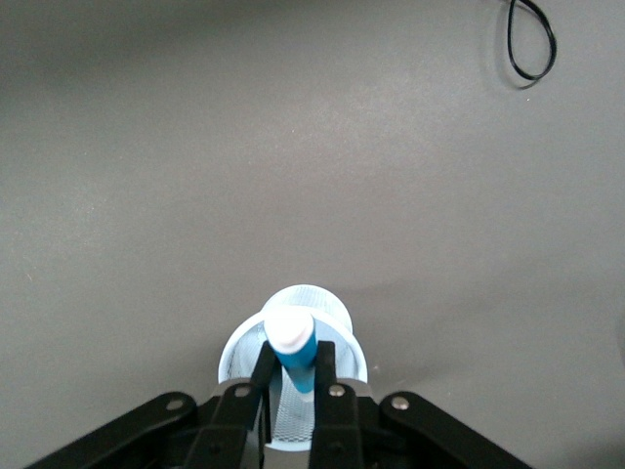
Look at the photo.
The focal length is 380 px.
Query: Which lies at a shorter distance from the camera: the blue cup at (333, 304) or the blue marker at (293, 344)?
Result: The blue marker.
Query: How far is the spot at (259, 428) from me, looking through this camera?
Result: Looks like 4.6 inches.
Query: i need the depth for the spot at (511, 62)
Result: I'd say 12.4 inches.
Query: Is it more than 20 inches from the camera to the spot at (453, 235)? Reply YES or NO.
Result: NO.
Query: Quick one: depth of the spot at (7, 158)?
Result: Depth: 12.6 inches.
